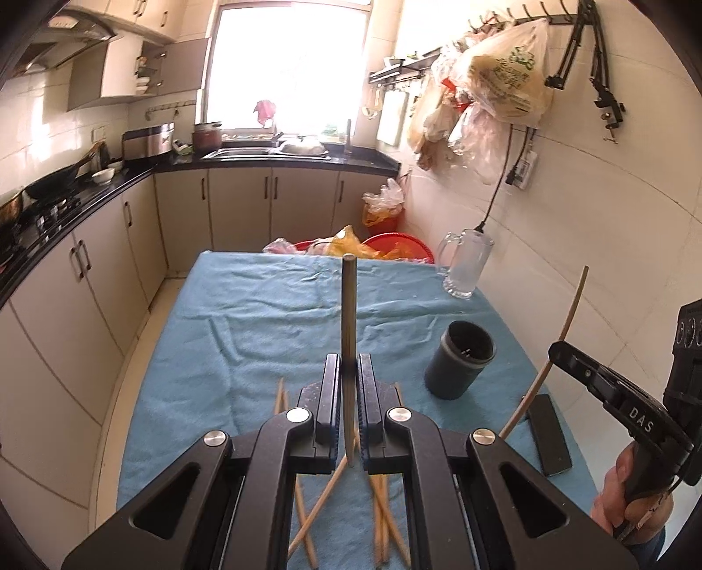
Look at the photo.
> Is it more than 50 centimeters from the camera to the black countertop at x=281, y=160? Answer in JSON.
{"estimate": true}
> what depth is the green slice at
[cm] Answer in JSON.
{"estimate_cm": null}
